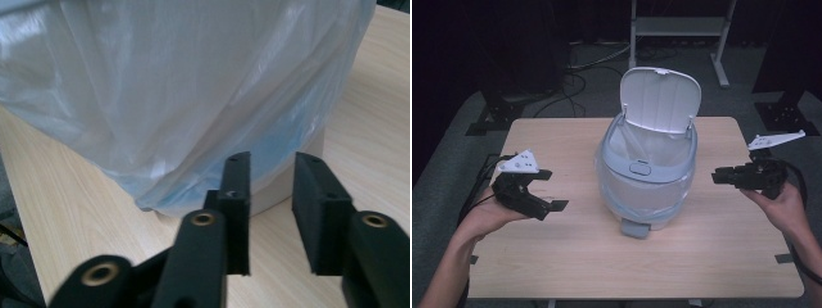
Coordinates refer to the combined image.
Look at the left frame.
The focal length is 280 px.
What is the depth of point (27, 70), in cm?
10.3
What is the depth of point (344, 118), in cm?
33.7
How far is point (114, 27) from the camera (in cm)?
9.8
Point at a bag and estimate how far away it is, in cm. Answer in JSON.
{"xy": [166, 96], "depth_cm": 12.1}
